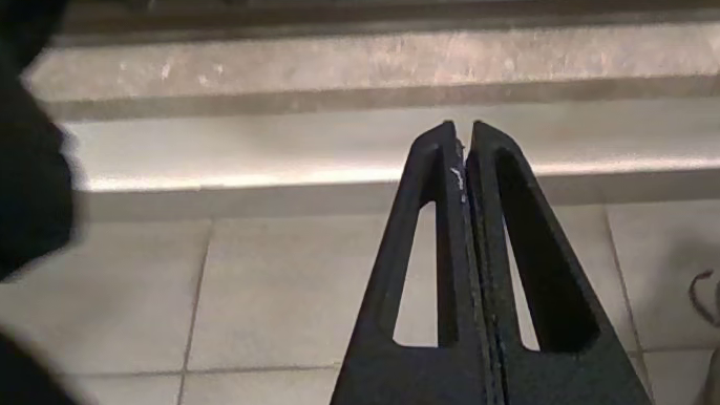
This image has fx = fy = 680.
Which sits in front relative to the camera, the spot at pixel (x=300, y=35) or the spot at pixel (x=237, y=226)?
The spot at pixel (x=300, y=35).

how far away is the spot at pixel (x=583, y=188) from the camera in this shot
Answer in inches. Round it.
About 38 in.

Compute the depth of the spot at pixel (x=319, y=135) in camera coordinates. Answer in inches. Round it.
The camera is 36 in from the spot at pixel (x=319, y=135).

